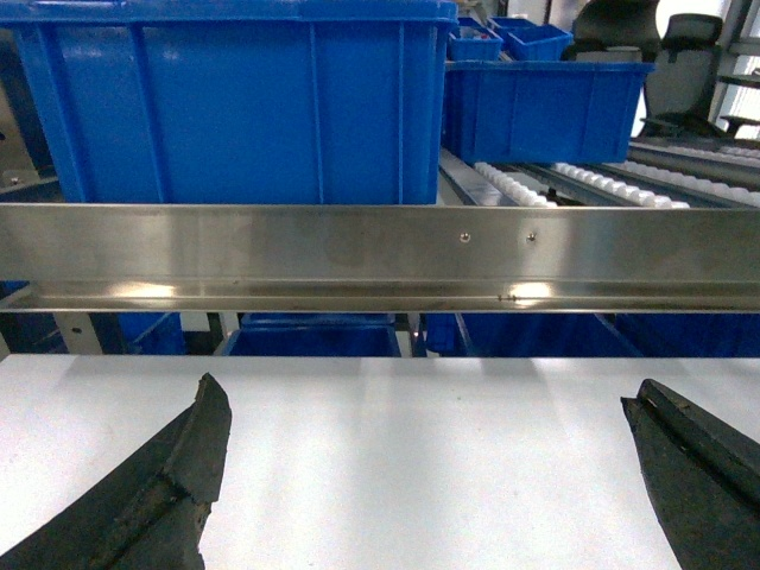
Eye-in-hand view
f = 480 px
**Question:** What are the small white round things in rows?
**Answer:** Conveyor rollers

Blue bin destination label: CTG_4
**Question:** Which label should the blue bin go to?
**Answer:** The blue bin should go to CTG_4.

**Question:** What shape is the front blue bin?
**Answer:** Rectangular and boxy

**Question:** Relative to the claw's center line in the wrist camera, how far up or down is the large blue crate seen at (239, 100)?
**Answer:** up 11 mm

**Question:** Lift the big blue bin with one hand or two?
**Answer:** Two

